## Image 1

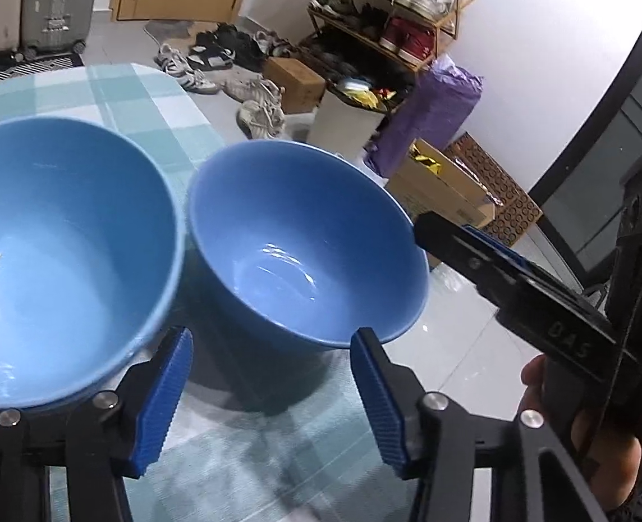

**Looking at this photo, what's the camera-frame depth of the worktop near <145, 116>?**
15.8 inches

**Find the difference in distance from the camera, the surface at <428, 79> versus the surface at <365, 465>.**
49.7 inches

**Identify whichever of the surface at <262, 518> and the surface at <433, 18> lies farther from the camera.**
the surface at <433, 18>

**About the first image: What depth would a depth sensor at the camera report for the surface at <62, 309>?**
8.0 inches

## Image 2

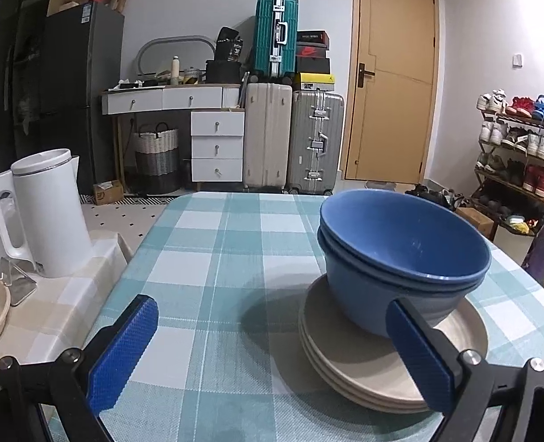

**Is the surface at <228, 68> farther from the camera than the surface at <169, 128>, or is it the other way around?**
the surface at <169, 128>

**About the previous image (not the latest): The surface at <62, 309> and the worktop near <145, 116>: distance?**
12.5 inches

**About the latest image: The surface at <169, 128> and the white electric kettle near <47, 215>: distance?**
85.2 inches

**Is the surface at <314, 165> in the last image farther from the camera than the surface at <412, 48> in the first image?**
yes

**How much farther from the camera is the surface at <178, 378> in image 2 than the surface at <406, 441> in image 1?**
6.5 inches

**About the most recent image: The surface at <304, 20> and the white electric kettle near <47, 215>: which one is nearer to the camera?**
the white electric kettle near <47, 215>

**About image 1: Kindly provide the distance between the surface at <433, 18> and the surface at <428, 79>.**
15.3 inches

